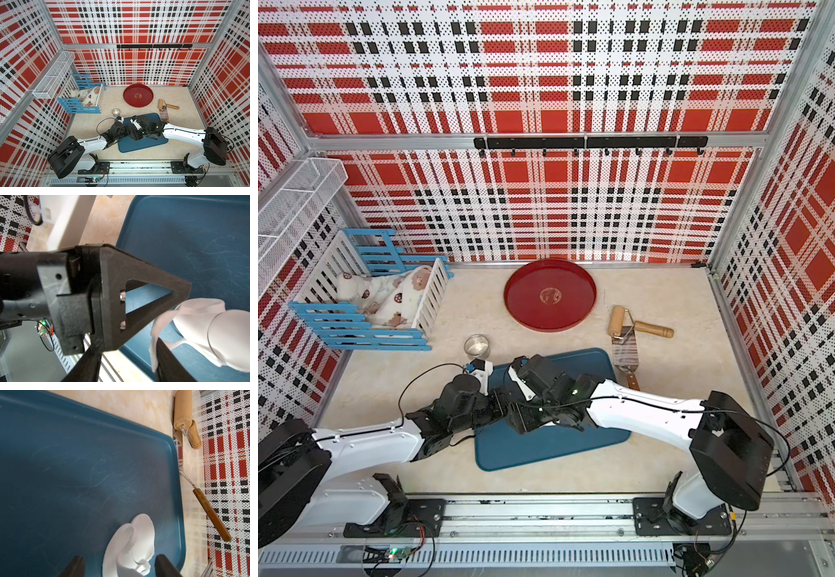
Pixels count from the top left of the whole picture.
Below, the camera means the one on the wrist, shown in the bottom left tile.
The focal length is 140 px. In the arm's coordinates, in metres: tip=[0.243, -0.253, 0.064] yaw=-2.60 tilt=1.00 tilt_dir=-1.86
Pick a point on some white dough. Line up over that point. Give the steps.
White dough: at (143, 534)
Going straight down, the gripper lands at: (81, 549)
Offset right in the image ~ 0.096 m
Offset up in the image ~ -0.001 m
Image right, in the arm's axes = (cos(yaw), sin(yaw)) = (cos(-2.60), sin(-2.60)) = (-0.857, -0.516)
Image up, in the arm's axes = (-sin(yaw), cos(yaw)) = (0.516, -0.857)
Move = offset right * image right + offset up * image up = 0.096 * (-0.857, -0.516) + (-0.001) * (0.516, -0.857) = (-0.083, -0.049) m
Goal = tip + move = (0.243, -0.253) + (-0.083, -0.049) = (0.160, -0.302) m
Length of the move = sqrt((-0.083)**2 + (-0.049)**2) = 0.096 m
Lined up before the move (within 0.02 m)? 0.096 >= 0.02, so no
